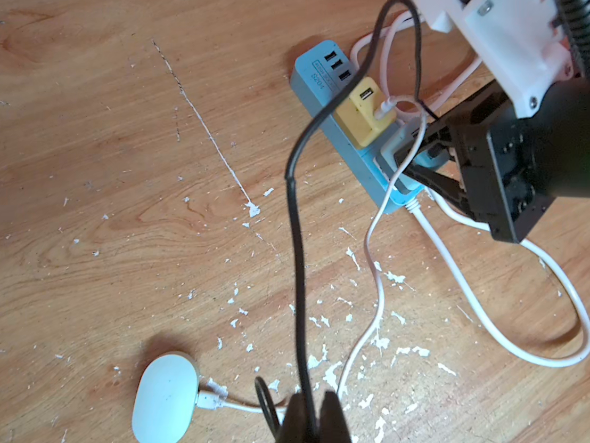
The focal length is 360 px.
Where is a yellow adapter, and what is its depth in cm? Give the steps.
Location: (354, 114)
Opposite edges: (344, 132), (383, 96)
Apparent size = √((383 − 344)² + (132 − 96)²) = 53 px
True size ≈ 4.3 cm
Distance = focal length × true size ÷ apparent size = 360 × 4.3 ÷ 53 = 29.2 cm
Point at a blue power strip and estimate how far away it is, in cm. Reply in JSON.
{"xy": [322, 74], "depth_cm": 32.9}
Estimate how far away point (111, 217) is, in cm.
29.7
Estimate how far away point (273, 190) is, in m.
0.330
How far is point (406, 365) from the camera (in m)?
0.321
